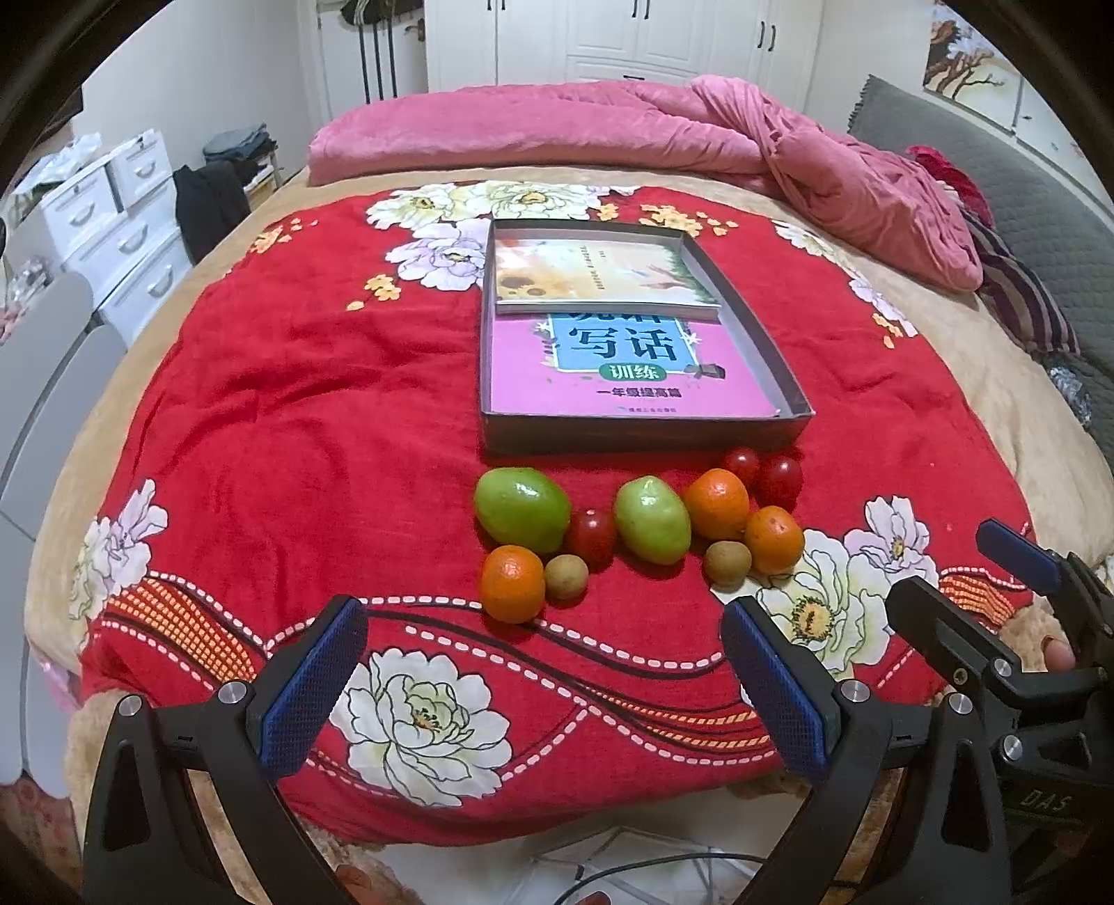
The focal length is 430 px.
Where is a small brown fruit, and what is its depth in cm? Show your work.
Pixel: (566, 576)
Opposite edges: (565, 554), (569, 602)
Size in the image = √((569 − 565)² + (602 − 554)²) = 48 px
True size ≈ 2.5 cm
Depth = focal length × true size / size in the image = 430 × 2.5 / 48 = 22.4 cm
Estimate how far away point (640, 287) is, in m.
0.367
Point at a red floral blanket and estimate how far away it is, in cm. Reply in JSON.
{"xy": [293, 432], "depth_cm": 26.2}
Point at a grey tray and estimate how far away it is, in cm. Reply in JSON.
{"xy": [648, 432], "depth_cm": 25.5}
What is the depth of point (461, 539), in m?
0.231
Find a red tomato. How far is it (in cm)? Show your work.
Pixel: (590, 534)
Opposite edges: (587, 564), (596, 508)
Size in the image = √((596 − 587)² + (564 − 508)²) = 57 px
True size ≈ 3.0 cm
Depth = focal length × true size / size in the image = 430 × 3.0 / 57 = 22.6 cm
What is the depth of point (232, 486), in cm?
23.0
